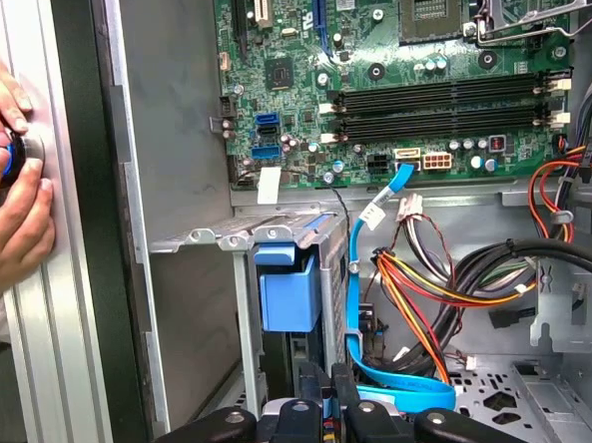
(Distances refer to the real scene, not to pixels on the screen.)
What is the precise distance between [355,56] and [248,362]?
22.3 centimetres

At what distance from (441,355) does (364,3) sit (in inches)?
9.68

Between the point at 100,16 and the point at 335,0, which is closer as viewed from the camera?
the point at 100,16

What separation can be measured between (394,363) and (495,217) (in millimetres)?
133

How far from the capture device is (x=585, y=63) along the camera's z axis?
262 mm

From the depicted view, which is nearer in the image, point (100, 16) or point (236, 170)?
point (100, 16)

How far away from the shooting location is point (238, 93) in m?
0.307

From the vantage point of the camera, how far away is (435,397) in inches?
7.44

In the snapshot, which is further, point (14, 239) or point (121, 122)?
point (14, 239)

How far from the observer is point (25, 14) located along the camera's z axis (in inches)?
14.30

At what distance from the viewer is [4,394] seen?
1532 mm

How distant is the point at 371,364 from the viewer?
0.842ft

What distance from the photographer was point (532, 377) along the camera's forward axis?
28.8 centimetres

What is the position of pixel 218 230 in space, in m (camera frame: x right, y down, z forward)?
(-0.037, 0.004, 0.186)

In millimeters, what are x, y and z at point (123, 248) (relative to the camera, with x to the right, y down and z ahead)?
(-75, 12, 171)

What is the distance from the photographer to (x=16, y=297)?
41.1 centimetres

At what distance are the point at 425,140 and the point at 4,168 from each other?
35.8 cm
